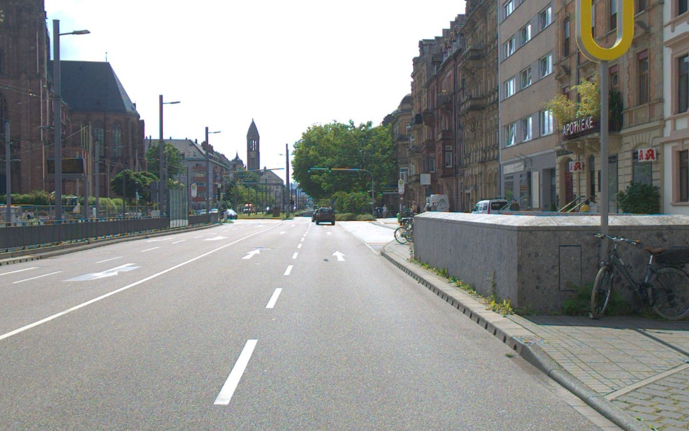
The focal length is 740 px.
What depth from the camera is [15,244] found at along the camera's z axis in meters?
25.0

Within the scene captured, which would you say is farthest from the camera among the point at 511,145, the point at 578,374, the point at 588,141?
the point at 511,145

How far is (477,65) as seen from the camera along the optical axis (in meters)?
61.6

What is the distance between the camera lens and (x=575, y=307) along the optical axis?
1042 cm

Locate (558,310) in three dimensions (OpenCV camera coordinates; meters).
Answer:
(3.03, 1.28, 10.53)

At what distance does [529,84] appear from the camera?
162 feet

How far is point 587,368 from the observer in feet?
23.3

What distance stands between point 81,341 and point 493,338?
492 cm

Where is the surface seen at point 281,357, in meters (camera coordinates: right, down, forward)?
(-0.68, 1.45, 7.94)

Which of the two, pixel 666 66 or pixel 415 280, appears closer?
pixel 415 280

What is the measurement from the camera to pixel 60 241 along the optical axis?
29365 mm

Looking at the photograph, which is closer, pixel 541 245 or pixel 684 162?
pixel 541 245

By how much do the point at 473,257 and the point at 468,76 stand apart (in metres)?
53.3

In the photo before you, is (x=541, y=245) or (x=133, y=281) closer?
(x=541, y=245)

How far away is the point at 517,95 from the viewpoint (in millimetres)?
51445

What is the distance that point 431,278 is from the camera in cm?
1591

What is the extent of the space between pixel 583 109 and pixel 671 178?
7.01 metres

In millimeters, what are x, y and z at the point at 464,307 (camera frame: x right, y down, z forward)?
(1897, 1381, 11713)

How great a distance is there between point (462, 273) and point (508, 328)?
572 centimetres

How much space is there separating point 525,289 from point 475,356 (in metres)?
2.88

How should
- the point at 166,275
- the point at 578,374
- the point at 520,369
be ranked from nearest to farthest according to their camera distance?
the point at 578,374 < the point at 520,369 < the point at 166,275

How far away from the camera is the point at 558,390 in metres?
6.59

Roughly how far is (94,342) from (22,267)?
47.8 feet
